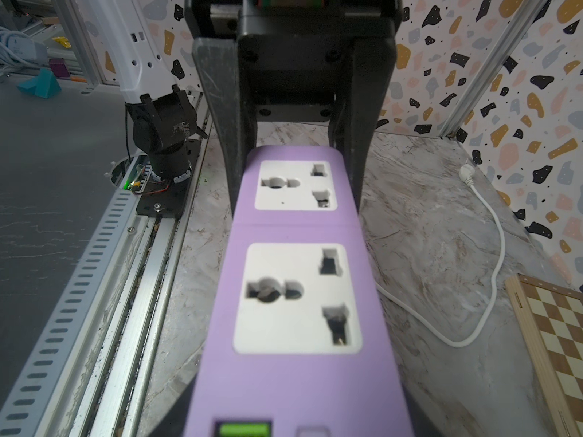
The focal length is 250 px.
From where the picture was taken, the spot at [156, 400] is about 0.27 m away.
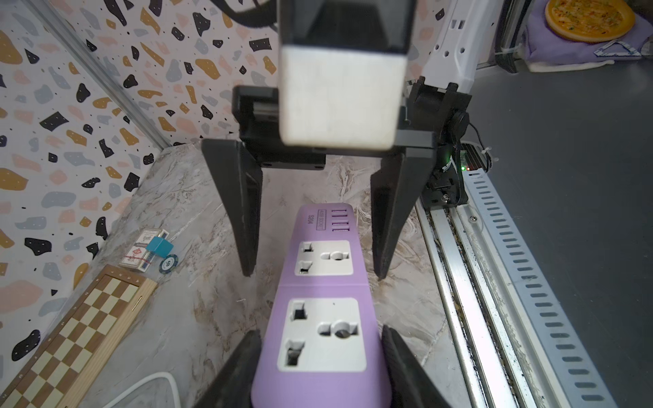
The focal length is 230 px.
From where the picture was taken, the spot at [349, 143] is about 0.06 m away.
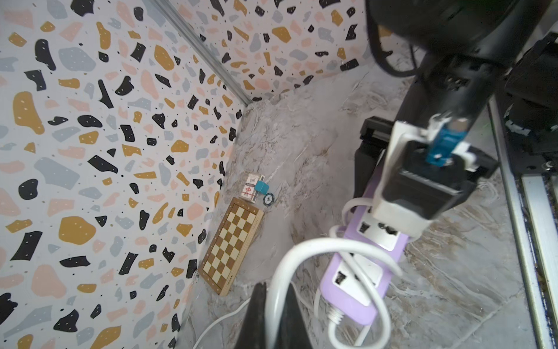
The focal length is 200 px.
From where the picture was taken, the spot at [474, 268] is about 0.33 m away.
